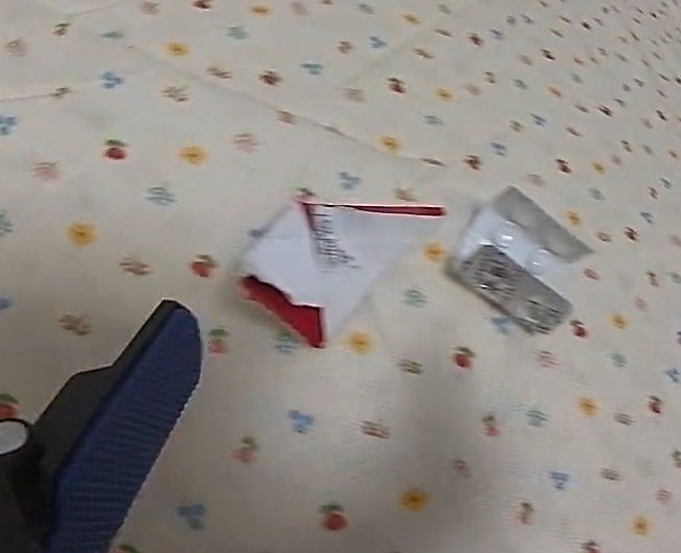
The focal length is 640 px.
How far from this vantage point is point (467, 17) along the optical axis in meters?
0.311

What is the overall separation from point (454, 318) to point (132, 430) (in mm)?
139

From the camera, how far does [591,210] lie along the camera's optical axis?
27.3 centimetres

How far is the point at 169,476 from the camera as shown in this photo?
0.154 metres

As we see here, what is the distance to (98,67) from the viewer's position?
20.0 cm

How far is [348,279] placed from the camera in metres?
0.201

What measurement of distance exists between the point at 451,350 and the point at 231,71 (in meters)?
0.127

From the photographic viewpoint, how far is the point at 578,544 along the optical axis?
18.7 centimetres

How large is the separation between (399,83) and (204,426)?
16.7 cm

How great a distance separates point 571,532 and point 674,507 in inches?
2.07

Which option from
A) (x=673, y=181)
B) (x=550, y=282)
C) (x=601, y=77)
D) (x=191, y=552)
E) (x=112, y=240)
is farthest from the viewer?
(x=601, y=77)

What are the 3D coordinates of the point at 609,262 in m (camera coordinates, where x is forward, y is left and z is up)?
(0.261, -0.117, 0.003)

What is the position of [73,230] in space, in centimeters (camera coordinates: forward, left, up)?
(17.3, 7.7, 1.0)

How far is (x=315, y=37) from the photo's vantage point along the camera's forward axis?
0.833ft

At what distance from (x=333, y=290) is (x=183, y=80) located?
90 millimetres

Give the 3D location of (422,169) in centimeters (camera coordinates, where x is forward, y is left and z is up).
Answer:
(24.1, -3.1, 4.1)

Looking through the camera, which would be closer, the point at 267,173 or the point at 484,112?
the point at 267,173

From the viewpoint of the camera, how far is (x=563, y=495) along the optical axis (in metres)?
0.195

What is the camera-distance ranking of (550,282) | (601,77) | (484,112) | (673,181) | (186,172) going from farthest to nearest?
1. (601,77)
2. (673,181)
3. (484,112)
4. (550,282)
5. (186,172)

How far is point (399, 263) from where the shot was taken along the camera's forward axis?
8.47 inches

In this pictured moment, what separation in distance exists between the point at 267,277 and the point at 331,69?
112 mm

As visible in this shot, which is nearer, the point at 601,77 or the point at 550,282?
the point at 550,282

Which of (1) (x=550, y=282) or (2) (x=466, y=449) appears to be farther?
(1) (x=550, y=282)
